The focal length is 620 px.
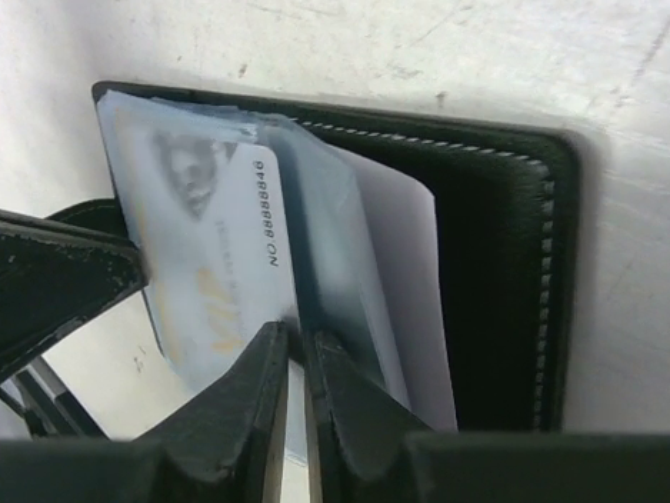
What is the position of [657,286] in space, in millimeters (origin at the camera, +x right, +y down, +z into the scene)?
(46, 5, 89)

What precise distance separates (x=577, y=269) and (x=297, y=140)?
5.8 cm

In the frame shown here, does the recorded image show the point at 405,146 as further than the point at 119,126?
No

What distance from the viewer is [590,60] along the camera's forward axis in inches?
3.31

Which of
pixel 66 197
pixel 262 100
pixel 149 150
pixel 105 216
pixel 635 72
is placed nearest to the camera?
pixel 635 72

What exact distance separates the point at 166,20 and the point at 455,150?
91 millimetres

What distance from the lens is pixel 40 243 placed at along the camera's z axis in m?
0.171

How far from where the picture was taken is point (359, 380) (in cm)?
10.3

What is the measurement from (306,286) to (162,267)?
0.222 feet

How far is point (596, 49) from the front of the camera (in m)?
0.083

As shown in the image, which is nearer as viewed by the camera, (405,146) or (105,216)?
(405,146)

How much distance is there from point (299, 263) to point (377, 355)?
2.7 cm

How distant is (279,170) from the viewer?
5.07 inches

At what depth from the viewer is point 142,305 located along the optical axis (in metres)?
0.243

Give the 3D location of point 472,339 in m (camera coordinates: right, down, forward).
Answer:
(0.025, 0.016, 0.114)

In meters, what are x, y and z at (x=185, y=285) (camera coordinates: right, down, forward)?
(-0.043, 0.010, 0.178)

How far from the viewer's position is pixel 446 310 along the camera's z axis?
0.379 feet

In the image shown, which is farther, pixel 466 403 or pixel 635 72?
pixel 466 403

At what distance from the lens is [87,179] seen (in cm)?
23.4

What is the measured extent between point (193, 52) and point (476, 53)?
0.081 meters

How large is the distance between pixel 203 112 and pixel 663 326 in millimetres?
104

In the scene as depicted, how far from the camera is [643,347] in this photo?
0.309 feet

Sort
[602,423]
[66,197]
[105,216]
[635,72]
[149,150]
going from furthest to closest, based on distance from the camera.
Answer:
[66,197], [105,216], [149,150], [602,423], [635,72]
